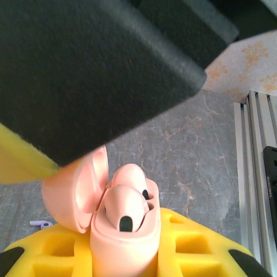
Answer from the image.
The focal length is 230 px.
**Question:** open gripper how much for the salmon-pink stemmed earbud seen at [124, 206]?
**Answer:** 12 millimeters.

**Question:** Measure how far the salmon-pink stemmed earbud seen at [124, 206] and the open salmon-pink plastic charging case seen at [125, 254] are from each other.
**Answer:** 12 millimeters.

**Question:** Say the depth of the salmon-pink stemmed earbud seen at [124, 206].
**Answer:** 61 millimeters.

